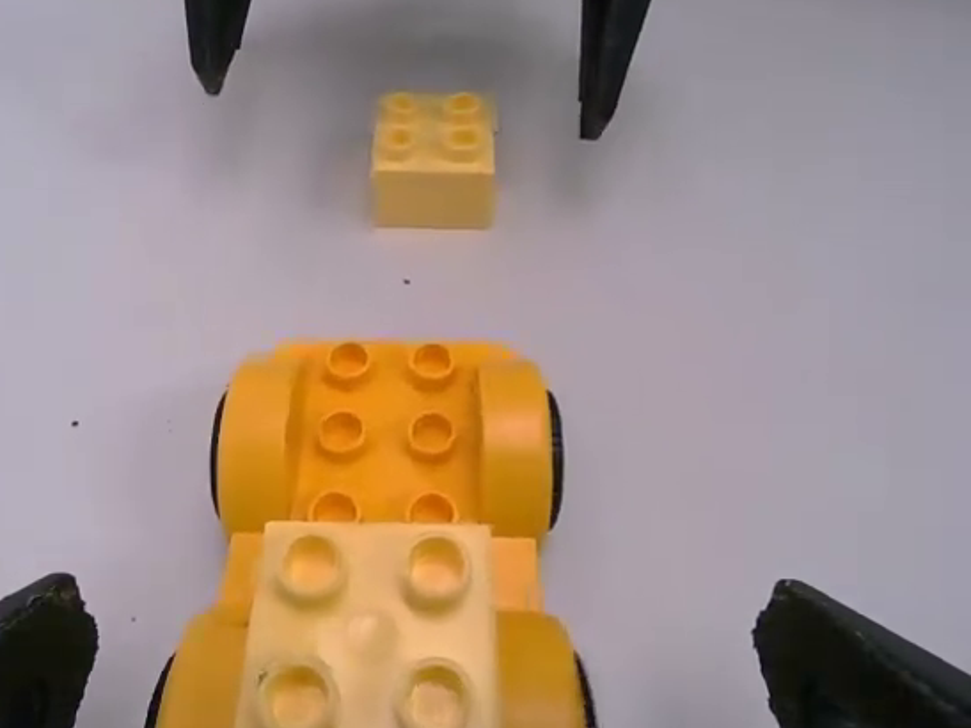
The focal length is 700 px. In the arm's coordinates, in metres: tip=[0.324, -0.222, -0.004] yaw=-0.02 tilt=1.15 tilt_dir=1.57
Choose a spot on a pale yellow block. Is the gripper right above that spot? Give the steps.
Pale yellow block: pixel (370, 650)
Spot straight below the gripper: (421, 617)
Error right in the image: about -0.006 m
Error up in the image: about -0.006 m
Image right, in the arm's axes = (cos(yaw), sin(yaw)) = (cos(-0.02), sin(-0.02)) = (1.000, -0.020)
Image up, in the arm's axes = (-sin(yaw), cos(yaw)) = (0.020, 1.000)
Move = error right * image right + error up * image up = -0.006 * (1.000, -0.020) + (-0.006) * (0.020, 1.000) = (-0.006, -0.006) m
Target = tip + move = (0.324, -0.222) + (-0.006, -0.006) = (0.318, -0.228) m
Distance to move = sqrt((-0.006)^2 + (-0.006)^2) = 0.008 m
Lined up (within 0.02 m)? 0.008 < 0.02, so yes
